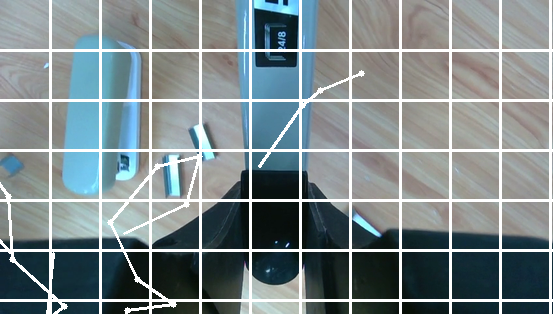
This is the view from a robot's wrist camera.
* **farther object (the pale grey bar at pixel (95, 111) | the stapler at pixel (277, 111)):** pale grey bar
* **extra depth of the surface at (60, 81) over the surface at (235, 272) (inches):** 4.6
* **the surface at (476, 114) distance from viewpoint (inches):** 8.6
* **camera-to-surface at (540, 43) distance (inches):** 8.1
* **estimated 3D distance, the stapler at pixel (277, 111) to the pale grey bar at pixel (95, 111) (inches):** 5.4
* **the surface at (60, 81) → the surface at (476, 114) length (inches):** 13.0
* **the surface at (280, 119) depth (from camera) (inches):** 4.1
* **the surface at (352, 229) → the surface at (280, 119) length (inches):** 1.8
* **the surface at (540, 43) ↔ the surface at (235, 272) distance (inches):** 10.5
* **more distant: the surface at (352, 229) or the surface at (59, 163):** surface at (59, 163)
